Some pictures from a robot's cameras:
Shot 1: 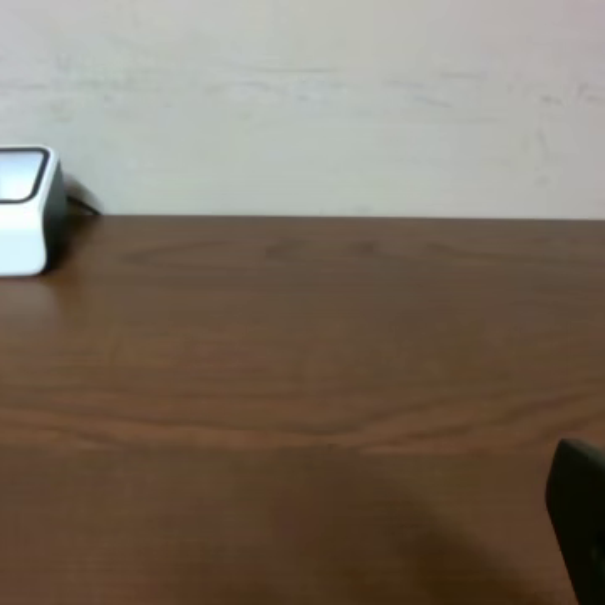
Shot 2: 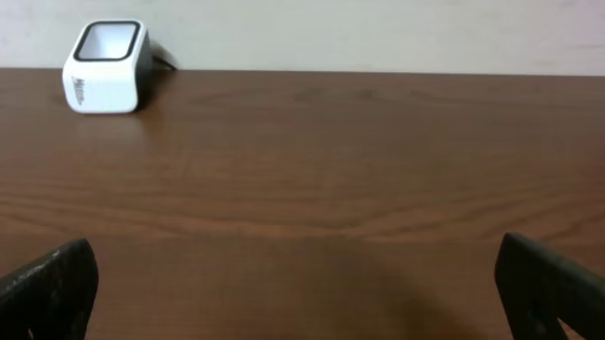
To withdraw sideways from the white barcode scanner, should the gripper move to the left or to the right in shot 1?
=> right
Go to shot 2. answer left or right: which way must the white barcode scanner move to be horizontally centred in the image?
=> right
